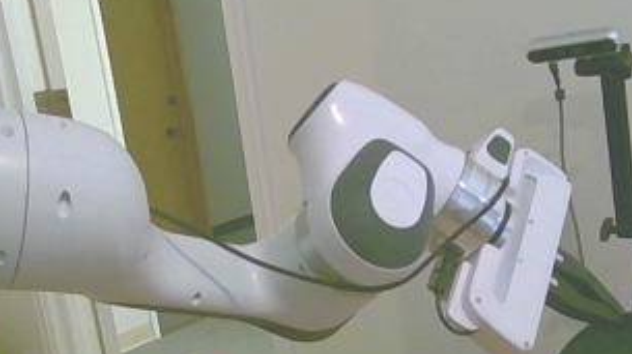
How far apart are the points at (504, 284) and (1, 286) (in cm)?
39.8
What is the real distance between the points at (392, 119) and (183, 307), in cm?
22.4
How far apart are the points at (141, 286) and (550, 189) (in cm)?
39.1
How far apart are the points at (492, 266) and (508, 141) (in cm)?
12.0
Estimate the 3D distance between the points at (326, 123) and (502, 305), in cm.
20.8
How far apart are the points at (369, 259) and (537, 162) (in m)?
0.248
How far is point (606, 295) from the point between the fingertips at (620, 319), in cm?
3.3
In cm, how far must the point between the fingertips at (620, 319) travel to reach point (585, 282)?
5.6
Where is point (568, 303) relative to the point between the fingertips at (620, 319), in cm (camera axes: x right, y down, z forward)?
-5.6, -1.6, -2.4
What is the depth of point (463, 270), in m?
0.677
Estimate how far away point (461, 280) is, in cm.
66.9
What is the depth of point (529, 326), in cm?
67.1
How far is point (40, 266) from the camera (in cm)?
47.5
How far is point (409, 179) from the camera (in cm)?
60.5
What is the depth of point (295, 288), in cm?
63.8
